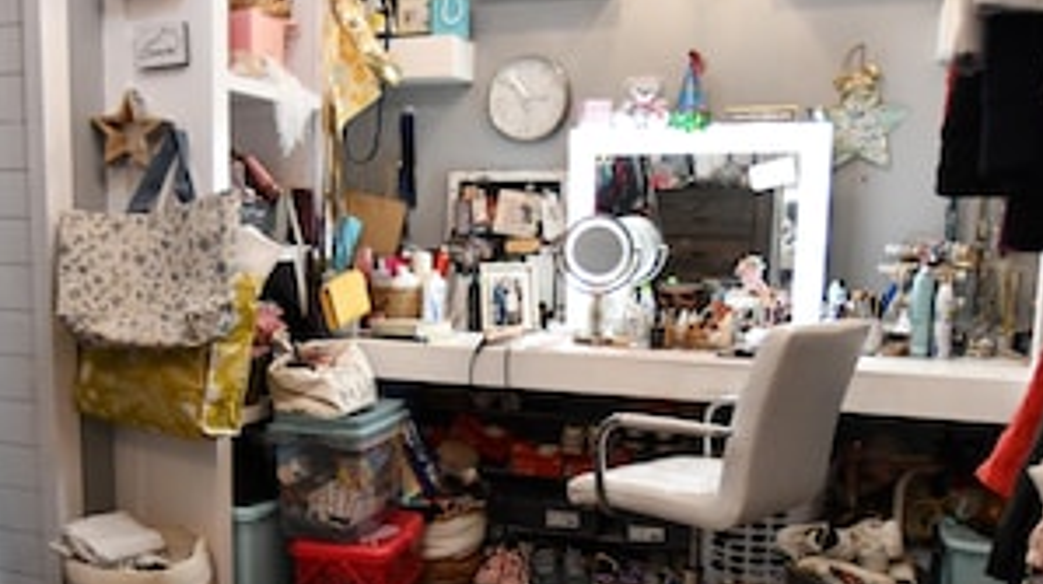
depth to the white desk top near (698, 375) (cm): 300
